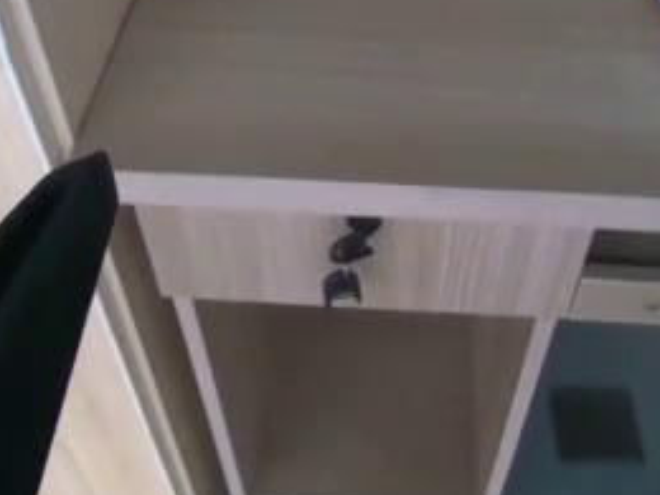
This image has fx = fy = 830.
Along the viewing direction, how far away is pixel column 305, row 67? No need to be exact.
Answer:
55 centimeters
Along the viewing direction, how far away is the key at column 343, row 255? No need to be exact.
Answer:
53 centimeters
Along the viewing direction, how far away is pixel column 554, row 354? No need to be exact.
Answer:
118 centimeters
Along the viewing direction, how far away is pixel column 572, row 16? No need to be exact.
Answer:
59 centimeters
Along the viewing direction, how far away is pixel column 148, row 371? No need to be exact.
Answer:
70 centimeters
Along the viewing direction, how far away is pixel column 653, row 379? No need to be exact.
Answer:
116 centimeters
